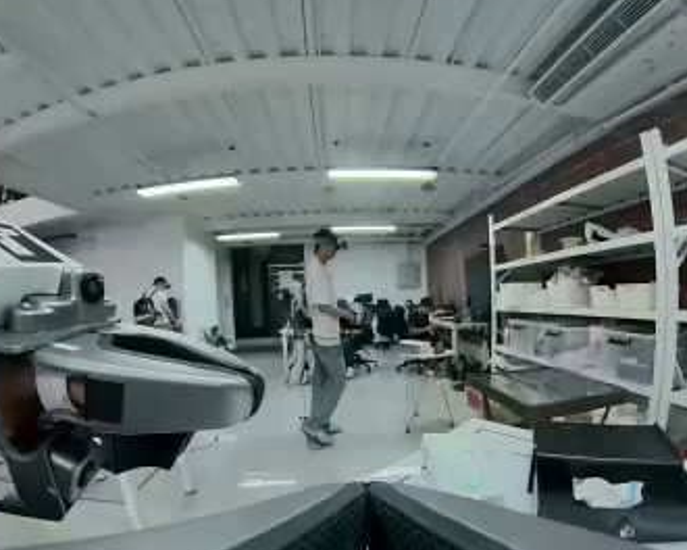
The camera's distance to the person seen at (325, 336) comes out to 2.29 m.
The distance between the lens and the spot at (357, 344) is 4.78 m.
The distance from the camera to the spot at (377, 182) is 4.71 m.
